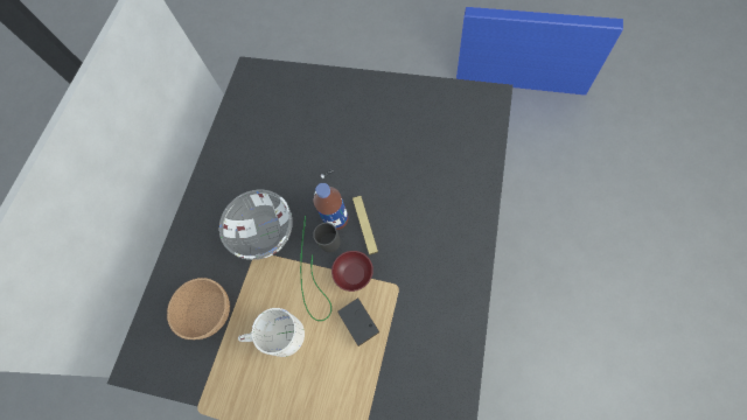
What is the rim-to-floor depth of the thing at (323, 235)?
Roughly 57 mm
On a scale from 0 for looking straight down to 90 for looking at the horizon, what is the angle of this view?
Roughly 24 deg
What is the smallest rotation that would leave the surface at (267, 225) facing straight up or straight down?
Roughly 0 deg
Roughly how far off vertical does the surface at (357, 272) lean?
Roughly 88 deg
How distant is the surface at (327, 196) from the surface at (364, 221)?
Roughly 162 mm
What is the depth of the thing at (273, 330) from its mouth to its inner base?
Roughly 72 mm
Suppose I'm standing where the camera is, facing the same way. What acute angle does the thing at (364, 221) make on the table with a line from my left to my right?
Roughly 74 deg
